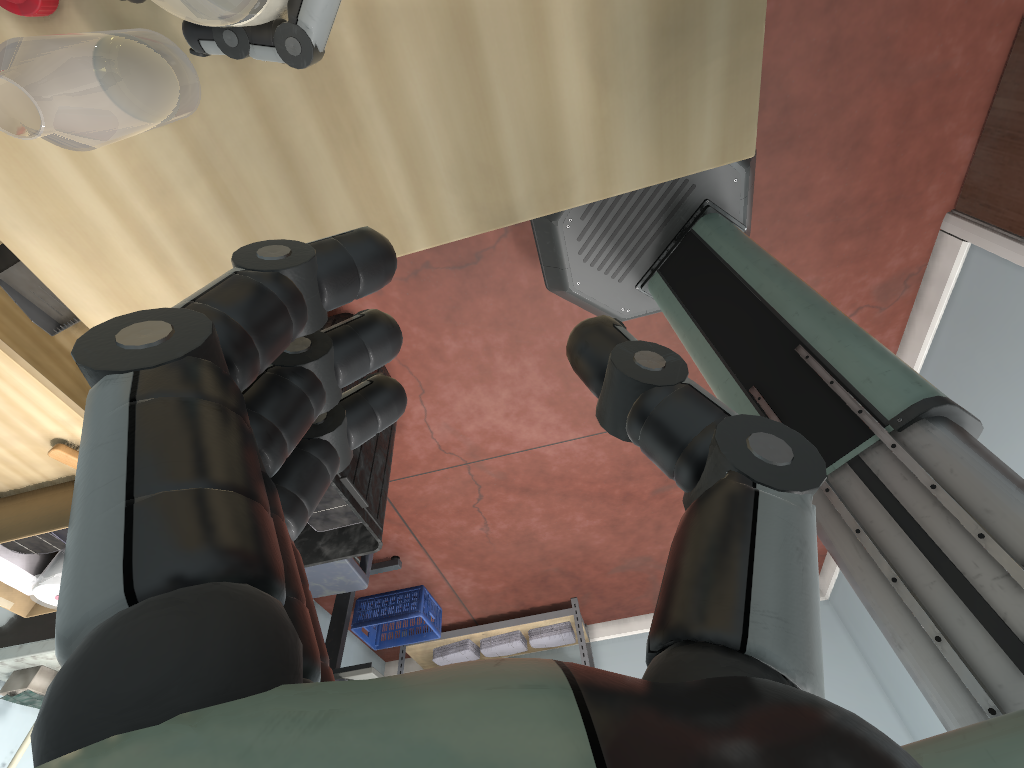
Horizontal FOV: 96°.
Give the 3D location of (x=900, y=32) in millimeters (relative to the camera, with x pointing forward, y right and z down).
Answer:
(1080, 913, -826)

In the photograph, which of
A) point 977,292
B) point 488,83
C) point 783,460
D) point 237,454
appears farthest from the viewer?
point 977,292

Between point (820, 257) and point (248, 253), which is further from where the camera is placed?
point (820, 257)

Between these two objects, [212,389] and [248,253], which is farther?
[248,253]

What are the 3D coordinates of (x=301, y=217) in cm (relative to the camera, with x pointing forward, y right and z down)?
(38.4, -17.6, -13.9)

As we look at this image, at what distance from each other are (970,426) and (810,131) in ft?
3.255

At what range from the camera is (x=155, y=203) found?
0.369 m

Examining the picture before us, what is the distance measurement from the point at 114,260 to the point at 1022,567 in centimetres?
85.4

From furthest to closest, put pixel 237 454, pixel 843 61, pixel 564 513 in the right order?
pixel 564 513, pixel 843 61, pixel 237 454

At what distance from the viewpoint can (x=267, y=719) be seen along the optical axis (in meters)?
0.033

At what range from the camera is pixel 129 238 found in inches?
15.16

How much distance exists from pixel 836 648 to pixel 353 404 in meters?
3.401

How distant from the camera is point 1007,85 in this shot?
1.139 metres

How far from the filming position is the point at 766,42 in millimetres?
1074

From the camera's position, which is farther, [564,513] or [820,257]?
[564,513]

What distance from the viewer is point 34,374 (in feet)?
2.932

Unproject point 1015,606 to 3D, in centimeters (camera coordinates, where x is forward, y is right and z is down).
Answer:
(41.8, 45.8, 20.2)

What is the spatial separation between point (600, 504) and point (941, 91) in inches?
70.01

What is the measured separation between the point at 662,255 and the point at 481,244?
20.16 inches

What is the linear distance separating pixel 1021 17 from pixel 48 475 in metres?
2.502

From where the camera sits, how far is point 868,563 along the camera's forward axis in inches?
20.79

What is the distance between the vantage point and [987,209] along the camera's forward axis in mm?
1261

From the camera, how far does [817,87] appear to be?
1.140 metres
